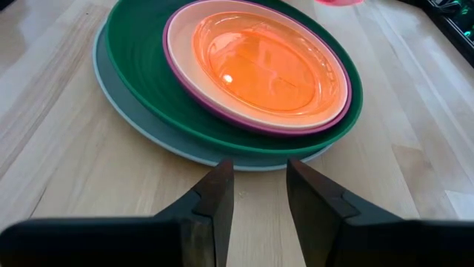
> Compared to the translucent orange plate near (272, 80), is the dark green plate near (138, 17) more to the left or to the right in this photo?
left
> The light blue plate near (170, 138): which way does the translucent orange plate near (272, 80) have to move to get there, right or left?
left
> Should the dark green plate near (138, 17) go down or up in the frame in order to reach the light blue plate near (170, 138)?
down
> Which direction on screen, down or up, brings the translucent orange plate near (272, 80) to the dark green plate near (138, 17)?
up
